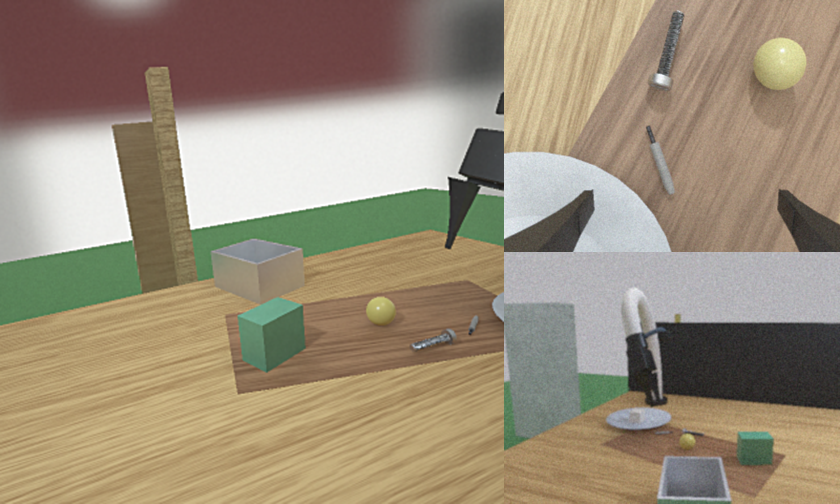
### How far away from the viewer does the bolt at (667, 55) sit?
about 10.3in

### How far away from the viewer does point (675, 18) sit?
about 10.5in

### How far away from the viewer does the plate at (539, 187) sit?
about 9.5in

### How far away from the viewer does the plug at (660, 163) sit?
about 10.2in

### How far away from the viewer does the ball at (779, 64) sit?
about 9.8in

